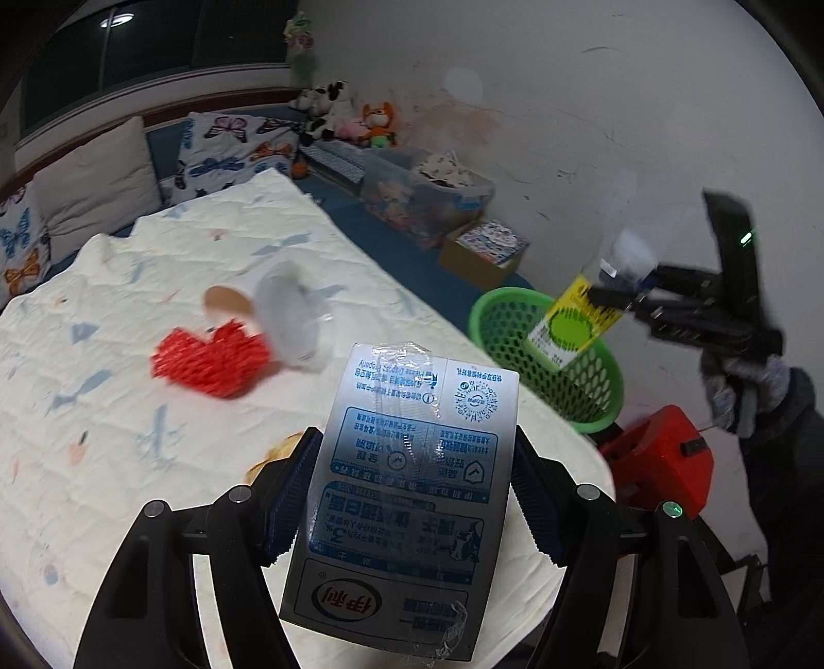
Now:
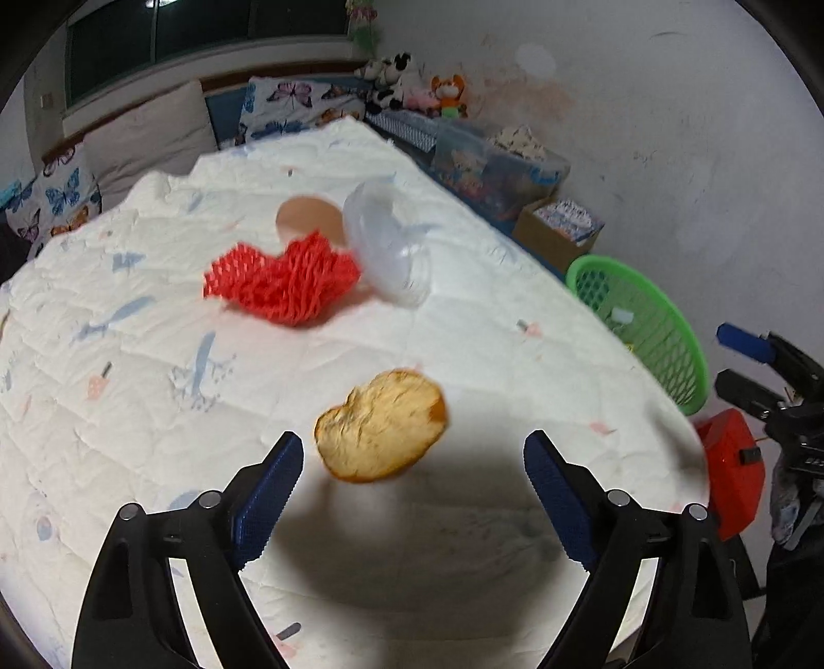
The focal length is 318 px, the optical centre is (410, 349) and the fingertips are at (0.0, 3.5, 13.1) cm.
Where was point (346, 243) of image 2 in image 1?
[258, 324]
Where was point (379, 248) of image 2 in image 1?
[286, 324]
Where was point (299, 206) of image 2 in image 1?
[220, 292]
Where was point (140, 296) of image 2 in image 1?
[101, 369]
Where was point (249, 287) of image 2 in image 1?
[187, 372]
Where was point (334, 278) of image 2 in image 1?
[250, 361]
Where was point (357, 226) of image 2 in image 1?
[266, 311]
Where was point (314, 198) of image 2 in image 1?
[231, 288]
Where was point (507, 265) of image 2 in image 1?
[404, 320]
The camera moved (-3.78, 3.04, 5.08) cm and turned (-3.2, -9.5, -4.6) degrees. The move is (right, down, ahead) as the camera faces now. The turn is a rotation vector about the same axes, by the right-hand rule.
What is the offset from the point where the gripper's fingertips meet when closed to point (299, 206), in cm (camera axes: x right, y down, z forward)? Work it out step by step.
In image 1: (220, 292)
Lens distortion: too large to triangulate
Depth by eye ≈ 20.2 cm
Right of the camera ≈ -8.0 cm
Down from the camera ≈ -10.4 cm
From the fingertips = (right, down, depth) − fingertips = (-8.0, -10.4, 20.2) − (0.0, 3.5, 13.1) = (-8.0, -13.9, 7.1) cm
Is that point where the fingertips would close? no
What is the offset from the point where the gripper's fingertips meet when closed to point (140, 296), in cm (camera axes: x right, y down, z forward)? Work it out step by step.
In image 1: (101, 369)
Lens distortion: too large to triangulate
Depth by eye ≈ 19.8 cm
Right of the camera ≈ -23.6 cm
Down from the camera ≈ -4.6 cm
From the fingertips = (right, down, depth) − fingertips = (-23.6, -4.6, 19.8) − (0.0, 3.5, 13.1) = (-23.6, -8.1, 6.7) cm
Is that point where the fingertips would close? no
